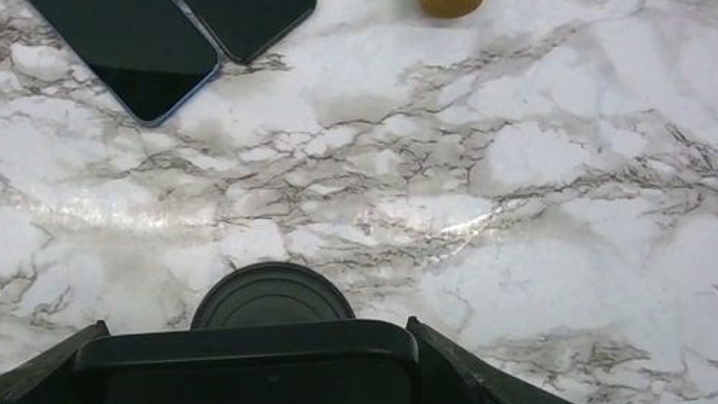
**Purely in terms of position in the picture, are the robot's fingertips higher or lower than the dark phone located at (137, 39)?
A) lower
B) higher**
A) lower

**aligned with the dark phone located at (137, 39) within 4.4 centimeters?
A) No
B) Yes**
A) No

